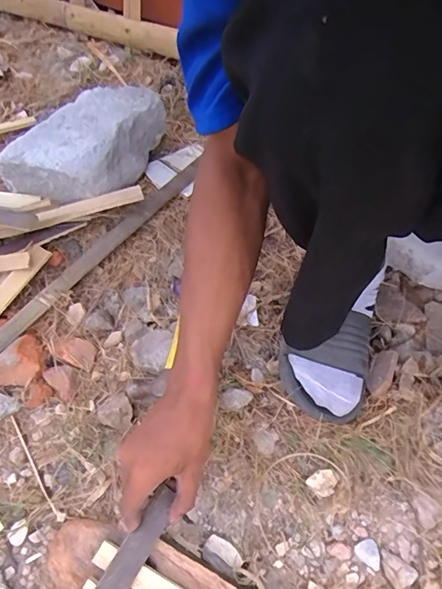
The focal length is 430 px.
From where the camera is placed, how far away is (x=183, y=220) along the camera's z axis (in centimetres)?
69.0

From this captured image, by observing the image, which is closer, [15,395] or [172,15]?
[15,395]

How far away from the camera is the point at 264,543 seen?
450 millimetres

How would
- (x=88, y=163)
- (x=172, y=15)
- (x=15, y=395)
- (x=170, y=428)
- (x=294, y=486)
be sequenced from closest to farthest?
(x=170, y=428) → (x=294, y=486) → (x=15, y=395) → (x=88, y=163) → (x=172, y=15)

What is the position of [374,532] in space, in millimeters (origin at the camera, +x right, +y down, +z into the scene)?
(162, 252, 452)

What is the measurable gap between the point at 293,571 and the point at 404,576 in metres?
0.11

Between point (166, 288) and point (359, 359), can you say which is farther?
point (166, 288)

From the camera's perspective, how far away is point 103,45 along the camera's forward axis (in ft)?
3.22

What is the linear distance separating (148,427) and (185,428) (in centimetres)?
3.5

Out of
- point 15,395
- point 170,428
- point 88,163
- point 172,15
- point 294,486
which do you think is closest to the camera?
point 170,428

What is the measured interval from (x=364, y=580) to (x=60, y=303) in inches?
18.90

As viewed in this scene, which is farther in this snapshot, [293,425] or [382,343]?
[382,343]

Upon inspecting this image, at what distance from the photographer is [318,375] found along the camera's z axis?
51.0cm

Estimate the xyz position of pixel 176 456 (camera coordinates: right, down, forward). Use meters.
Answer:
(-0.040, 0.145, 0.380)

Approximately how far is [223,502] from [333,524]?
119mm

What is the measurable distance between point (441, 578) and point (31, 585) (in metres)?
0.42

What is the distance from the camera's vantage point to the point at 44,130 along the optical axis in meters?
0.65

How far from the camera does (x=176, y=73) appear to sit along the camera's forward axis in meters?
0.89

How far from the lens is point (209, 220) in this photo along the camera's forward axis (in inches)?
15.43

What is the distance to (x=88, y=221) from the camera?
652mm

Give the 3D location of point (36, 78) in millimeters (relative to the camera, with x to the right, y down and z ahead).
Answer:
(-386, -450, 908)

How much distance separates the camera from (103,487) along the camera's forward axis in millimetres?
477

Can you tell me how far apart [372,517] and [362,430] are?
0.09 m
